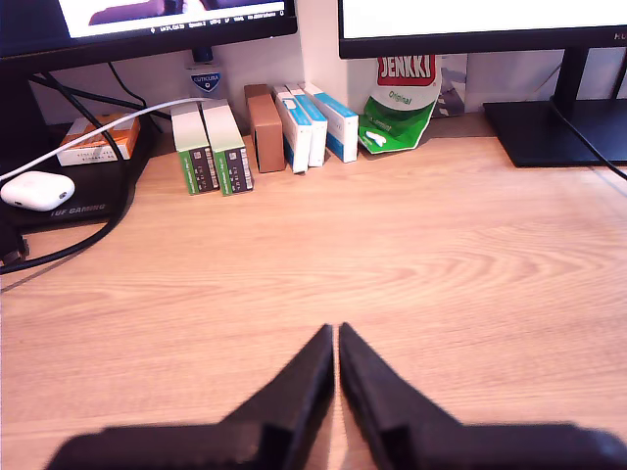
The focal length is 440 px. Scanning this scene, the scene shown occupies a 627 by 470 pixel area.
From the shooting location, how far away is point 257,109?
1.646ft

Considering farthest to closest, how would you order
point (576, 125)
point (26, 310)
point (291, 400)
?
point (576, 125), point (26, 310), point (291, 400)

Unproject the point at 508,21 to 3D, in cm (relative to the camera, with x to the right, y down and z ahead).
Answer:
(17.6, -21.4, 42.6)

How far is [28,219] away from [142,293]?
161 millimetres

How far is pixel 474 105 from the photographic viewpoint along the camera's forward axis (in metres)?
0.610

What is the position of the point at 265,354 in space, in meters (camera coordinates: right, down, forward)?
(-0.037, 0.070, 0.281)

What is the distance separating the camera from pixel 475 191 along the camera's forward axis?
0.433 m

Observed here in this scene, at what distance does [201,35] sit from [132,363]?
339 mm

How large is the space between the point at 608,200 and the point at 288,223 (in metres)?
0.294

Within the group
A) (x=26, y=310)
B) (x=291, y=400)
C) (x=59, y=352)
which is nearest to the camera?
(x=291, y=400)

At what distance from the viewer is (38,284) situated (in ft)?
1.150

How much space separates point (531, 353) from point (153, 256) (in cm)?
29.4

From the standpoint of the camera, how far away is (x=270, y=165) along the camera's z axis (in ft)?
1.602

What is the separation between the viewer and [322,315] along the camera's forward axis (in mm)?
306

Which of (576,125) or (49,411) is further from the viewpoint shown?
(576,125)

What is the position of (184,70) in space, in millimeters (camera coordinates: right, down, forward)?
(-172, -214, 548)

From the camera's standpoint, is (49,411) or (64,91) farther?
(64,91)

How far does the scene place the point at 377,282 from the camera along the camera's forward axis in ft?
1.089

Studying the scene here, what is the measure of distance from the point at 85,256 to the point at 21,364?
115 millimetres

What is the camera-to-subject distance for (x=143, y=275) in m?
0.353

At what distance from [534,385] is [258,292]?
0.626 feet

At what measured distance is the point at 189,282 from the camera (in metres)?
0.343

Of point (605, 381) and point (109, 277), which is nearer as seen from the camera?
point (605, 381)
